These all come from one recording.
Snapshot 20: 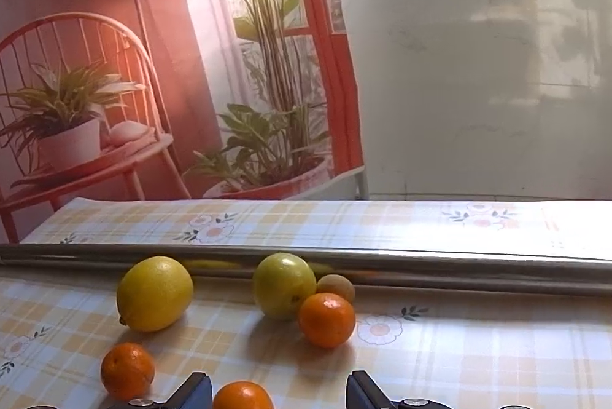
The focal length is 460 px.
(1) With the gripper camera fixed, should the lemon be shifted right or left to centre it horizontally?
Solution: right
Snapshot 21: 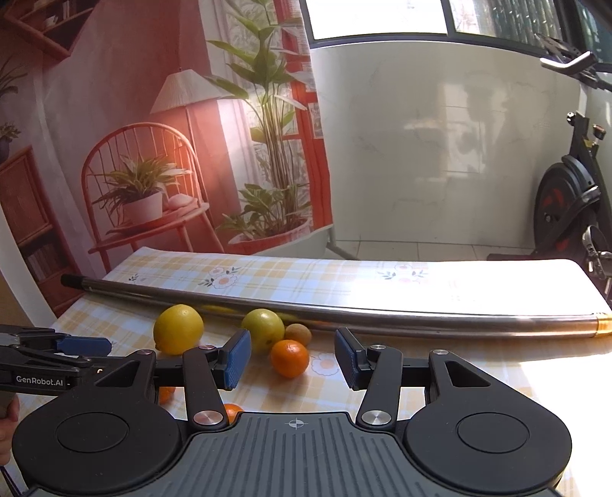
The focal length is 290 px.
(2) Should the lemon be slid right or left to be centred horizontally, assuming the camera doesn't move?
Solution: right
